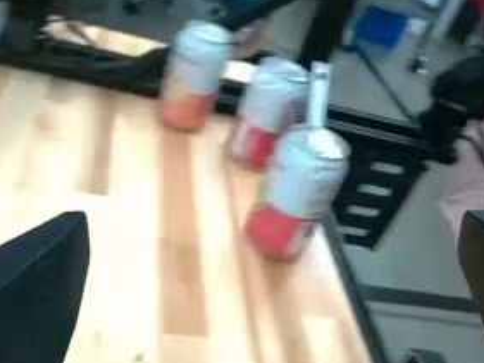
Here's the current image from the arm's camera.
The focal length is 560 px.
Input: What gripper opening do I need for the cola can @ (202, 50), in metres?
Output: 0.065 metres
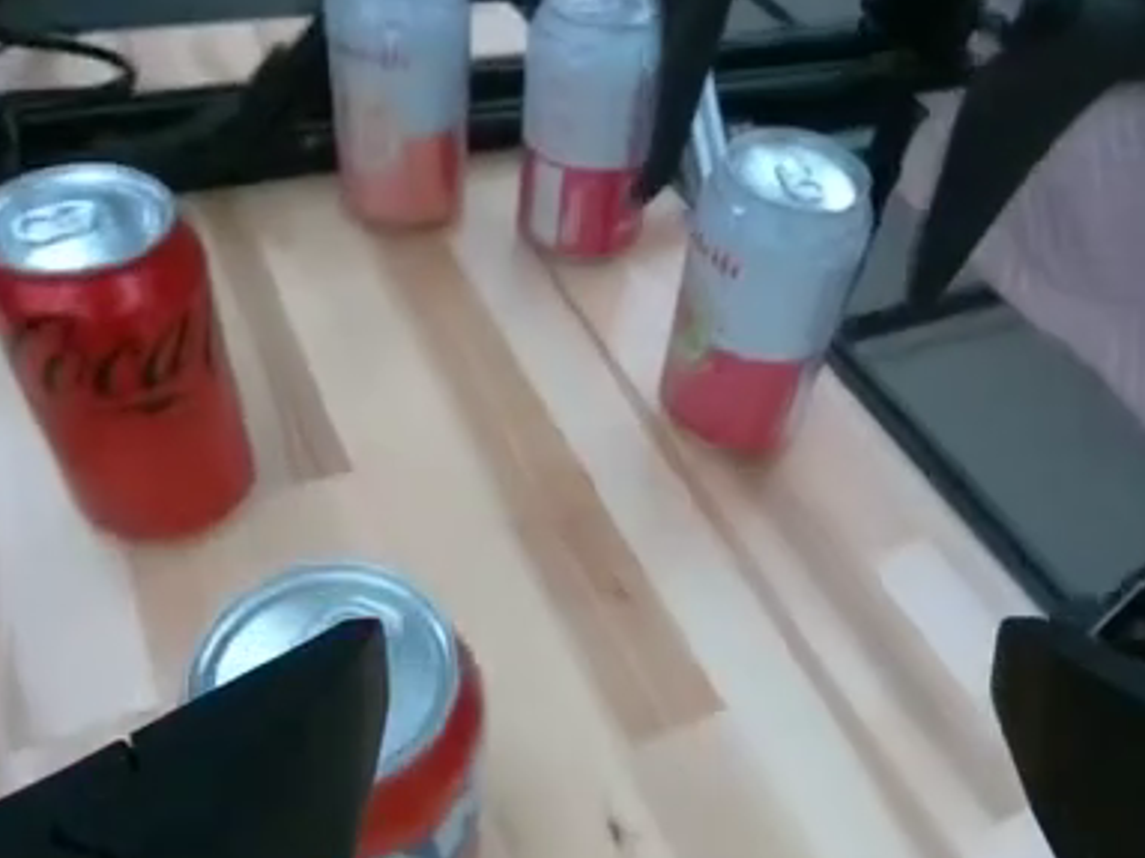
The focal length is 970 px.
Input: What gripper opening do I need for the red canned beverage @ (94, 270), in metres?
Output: 0.063 metres
